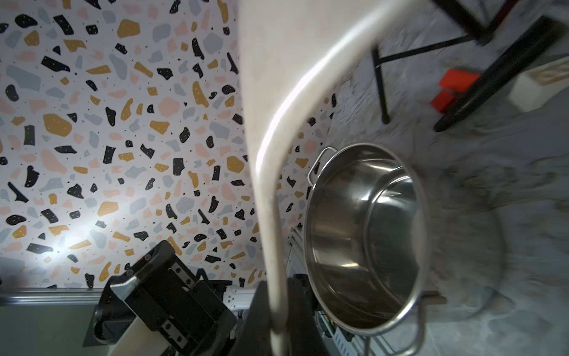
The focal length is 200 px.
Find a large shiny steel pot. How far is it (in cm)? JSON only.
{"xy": [404, 246], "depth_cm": 39.5}
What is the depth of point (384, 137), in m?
0.491
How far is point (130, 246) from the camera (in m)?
0.675
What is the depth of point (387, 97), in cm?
50.3
